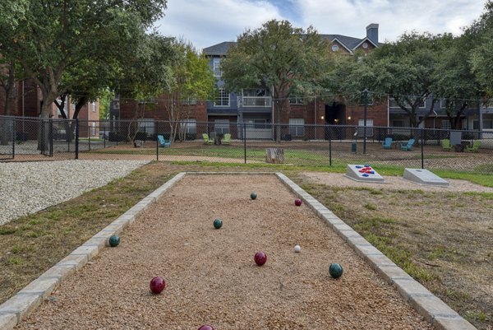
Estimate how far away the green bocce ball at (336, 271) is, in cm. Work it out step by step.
Edge pixels: (335, 263), (335, 279)
True size ≈ 14.4 cm
Size in the image = 279 - 263 = 16 px
Focal length ≈ 370 px
Distance = focal length × true size / size in the image = 370 × 14.4 / 16 = 333.0 cm
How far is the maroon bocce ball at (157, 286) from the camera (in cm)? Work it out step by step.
Edge pixels: (157, 276), (157, 294)
True size ≈ 14.8 cm
Size in the image = 294 - 276 = 18 px
Distance = focal length × true size / size in the image = 370 × 14.8 / 18 = 304.2 cm
